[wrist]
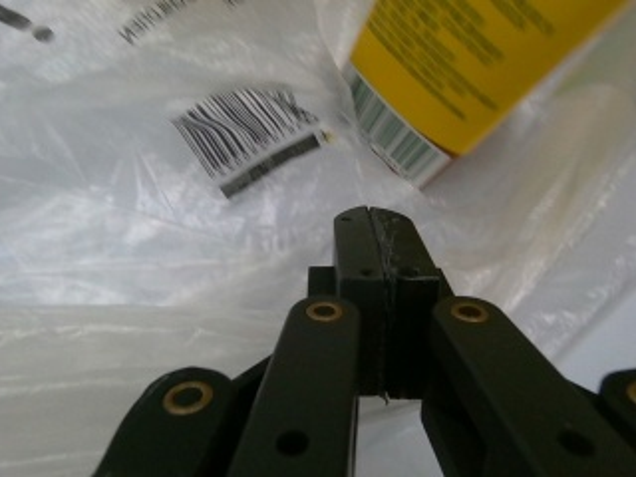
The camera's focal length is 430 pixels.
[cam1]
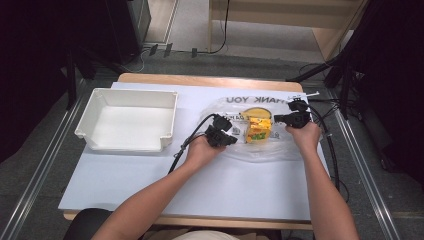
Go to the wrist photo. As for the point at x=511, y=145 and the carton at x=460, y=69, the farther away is the point at x=511, y=145.
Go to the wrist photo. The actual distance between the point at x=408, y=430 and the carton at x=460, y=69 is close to 7.9 centimetres.
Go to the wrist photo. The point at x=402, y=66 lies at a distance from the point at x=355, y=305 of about 6.0 centimetres.
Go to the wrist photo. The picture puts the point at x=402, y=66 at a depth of 10.3 centimetres.
